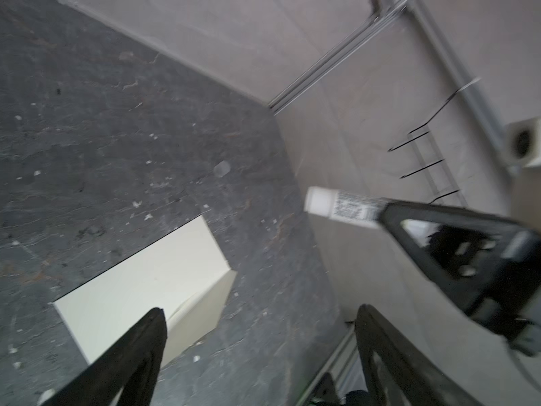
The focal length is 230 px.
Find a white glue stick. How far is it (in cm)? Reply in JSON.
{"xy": [342, 206], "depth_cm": 18.8}
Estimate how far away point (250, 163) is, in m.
0.598
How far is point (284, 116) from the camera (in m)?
0.860
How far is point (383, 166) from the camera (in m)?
0.643
